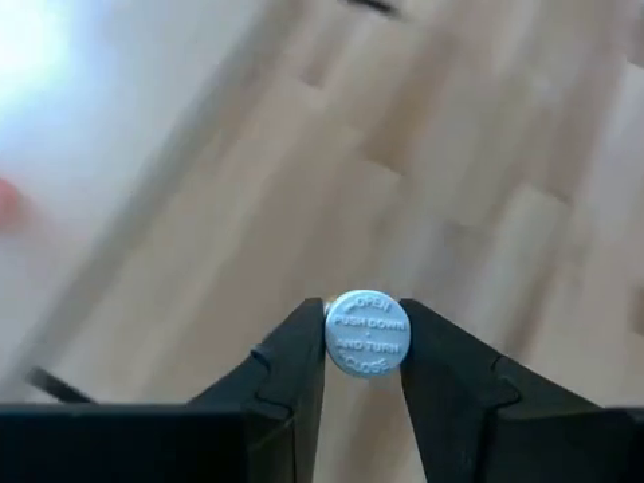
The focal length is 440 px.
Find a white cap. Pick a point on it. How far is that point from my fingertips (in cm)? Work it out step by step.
Where the fingertips would meet: at (369, 321), depth ≈ 11.0 cm
White cap: at (366, 317), depth ≈ 9.2 cm
Forward = object depth - fingertip depth = 9.2 - 11.0 = -1.8 cm
Right of the fingertips ≈ -0.2 cm
Down from the fingertips ≈ -0.4 cm
Total distance = √(forward² + right² + down²) = √((-1.8)² + (-0.2)² + (-0.4)²) = 1.9 cm
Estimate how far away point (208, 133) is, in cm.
35.9
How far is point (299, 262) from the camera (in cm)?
31.9
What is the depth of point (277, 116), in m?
0.361
